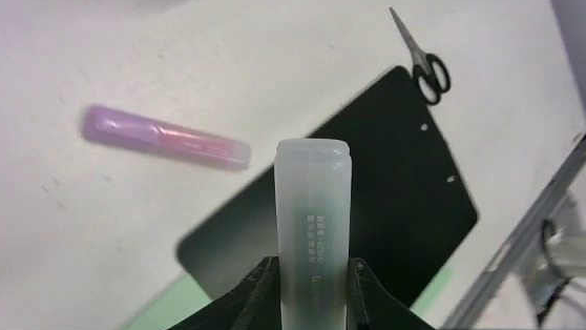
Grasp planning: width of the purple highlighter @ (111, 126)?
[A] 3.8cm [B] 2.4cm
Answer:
[B]
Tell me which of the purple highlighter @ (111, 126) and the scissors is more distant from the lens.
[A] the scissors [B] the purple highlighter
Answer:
[A]
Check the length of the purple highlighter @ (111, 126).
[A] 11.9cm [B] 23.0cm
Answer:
[A]
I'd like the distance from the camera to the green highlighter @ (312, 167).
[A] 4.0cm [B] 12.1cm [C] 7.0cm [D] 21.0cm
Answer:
[B]
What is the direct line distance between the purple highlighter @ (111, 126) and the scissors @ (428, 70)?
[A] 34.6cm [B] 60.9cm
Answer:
[A]
